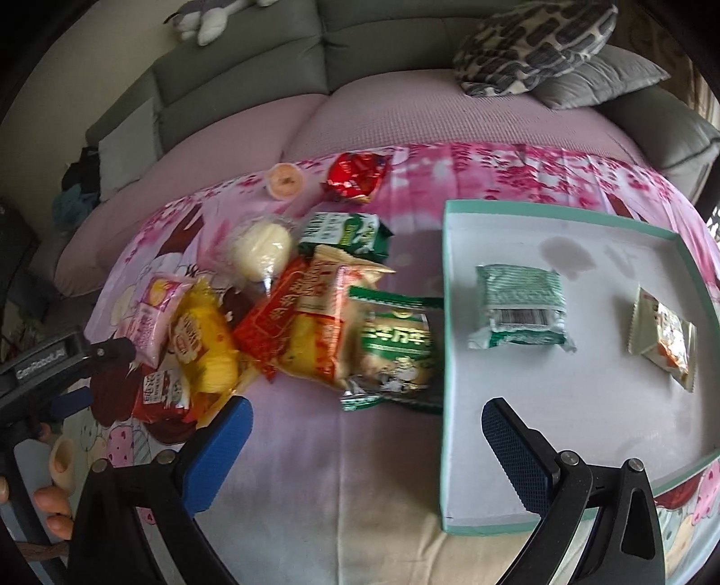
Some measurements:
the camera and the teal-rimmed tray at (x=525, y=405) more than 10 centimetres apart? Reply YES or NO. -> YES
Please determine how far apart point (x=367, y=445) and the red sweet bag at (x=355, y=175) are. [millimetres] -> Approx. 230 millimetres
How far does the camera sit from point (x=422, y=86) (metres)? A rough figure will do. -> Approx. 0.42 metres
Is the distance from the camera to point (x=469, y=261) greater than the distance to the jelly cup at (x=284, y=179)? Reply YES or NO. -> NO
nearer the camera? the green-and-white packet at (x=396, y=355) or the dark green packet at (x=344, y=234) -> The green-and-white packet
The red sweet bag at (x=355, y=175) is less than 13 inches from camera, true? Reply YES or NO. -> YES
